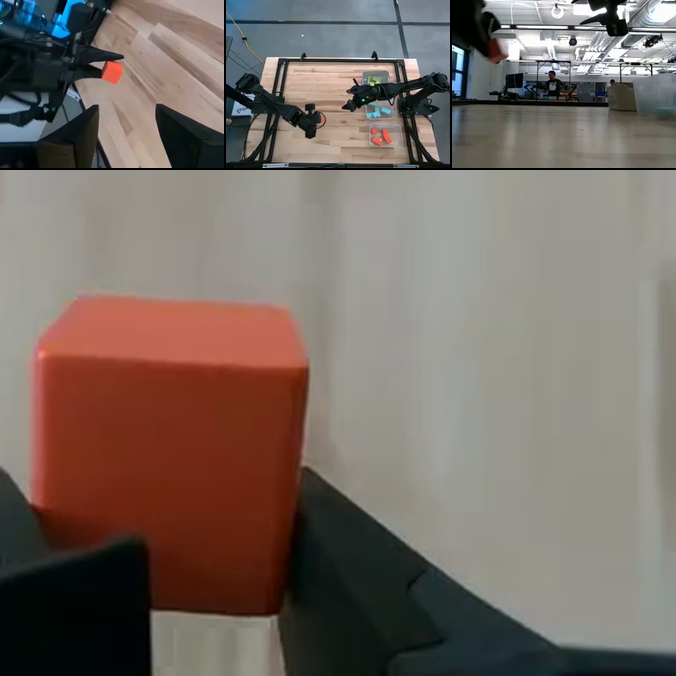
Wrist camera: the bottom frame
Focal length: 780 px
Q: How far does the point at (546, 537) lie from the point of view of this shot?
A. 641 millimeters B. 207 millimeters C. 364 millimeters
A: B
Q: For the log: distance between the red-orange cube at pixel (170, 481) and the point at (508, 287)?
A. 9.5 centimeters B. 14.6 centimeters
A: B
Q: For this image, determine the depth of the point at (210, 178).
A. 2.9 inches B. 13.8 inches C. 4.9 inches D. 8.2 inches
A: D
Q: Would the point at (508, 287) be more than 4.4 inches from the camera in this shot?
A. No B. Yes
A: B
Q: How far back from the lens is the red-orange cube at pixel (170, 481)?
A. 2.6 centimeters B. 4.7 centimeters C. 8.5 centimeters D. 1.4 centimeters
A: C
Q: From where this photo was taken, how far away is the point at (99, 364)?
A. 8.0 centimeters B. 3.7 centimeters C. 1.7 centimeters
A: A
